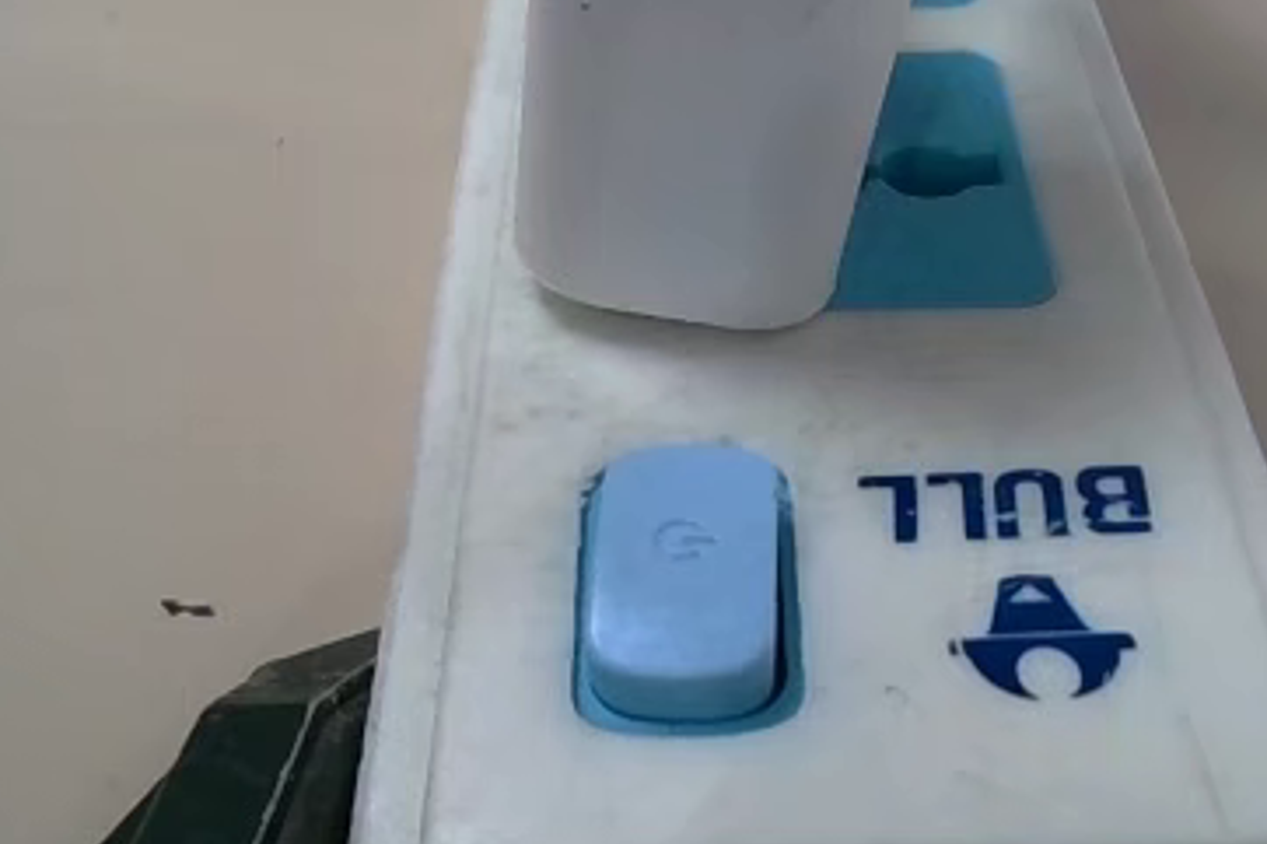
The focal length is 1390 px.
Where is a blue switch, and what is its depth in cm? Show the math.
Position in the image: (684, 520)
Edges: (582, 584), (778, 584)
Apparent size = 778 - 582 = 196 px
Actual size ~ 1.1 cm
Depth = focal length * actual size / apparent size = 1390 * 1.1 / 196 = 7.8 cm
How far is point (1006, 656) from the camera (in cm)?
7.6
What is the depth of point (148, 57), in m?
0.148
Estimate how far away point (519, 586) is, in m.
0.078
